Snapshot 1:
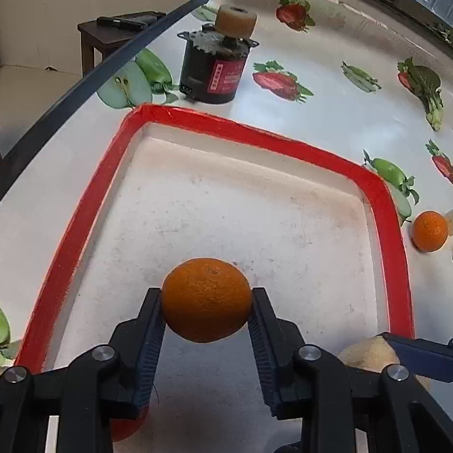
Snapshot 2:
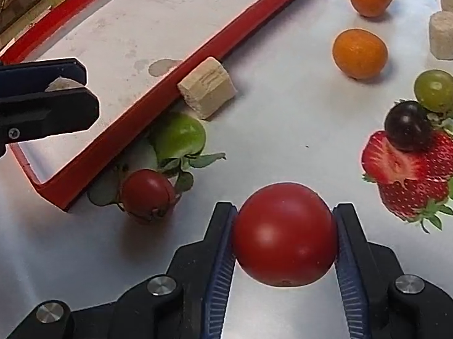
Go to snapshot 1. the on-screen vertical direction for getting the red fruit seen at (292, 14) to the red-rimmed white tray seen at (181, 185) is down
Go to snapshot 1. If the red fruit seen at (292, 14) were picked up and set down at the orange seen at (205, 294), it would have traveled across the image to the left.
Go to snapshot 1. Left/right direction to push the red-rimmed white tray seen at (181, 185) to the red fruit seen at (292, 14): right.
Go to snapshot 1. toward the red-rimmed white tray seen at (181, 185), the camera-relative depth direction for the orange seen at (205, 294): farther
